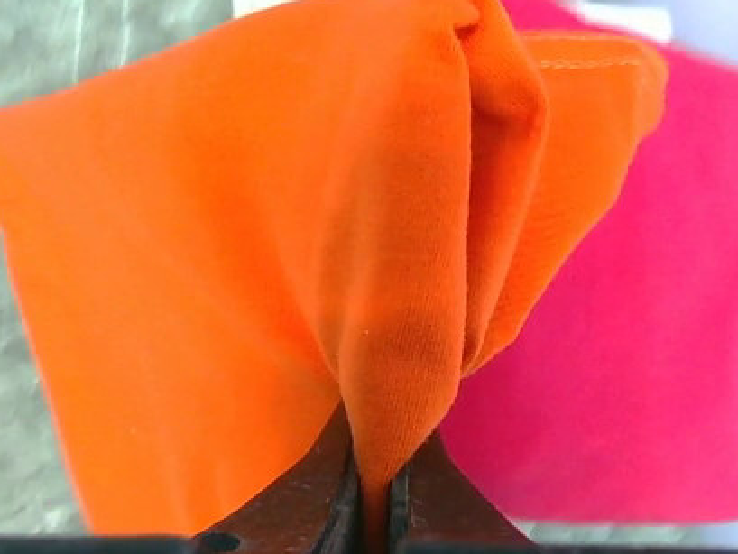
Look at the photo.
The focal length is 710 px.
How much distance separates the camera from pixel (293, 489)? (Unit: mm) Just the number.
92

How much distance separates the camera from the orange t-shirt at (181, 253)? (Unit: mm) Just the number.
164

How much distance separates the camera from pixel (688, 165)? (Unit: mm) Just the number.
314

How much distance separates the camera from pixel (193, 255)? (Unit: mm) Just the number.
161

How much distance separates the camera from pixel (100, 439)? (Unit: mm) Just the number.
209

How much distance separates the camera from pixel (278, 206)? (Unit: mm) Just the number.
138

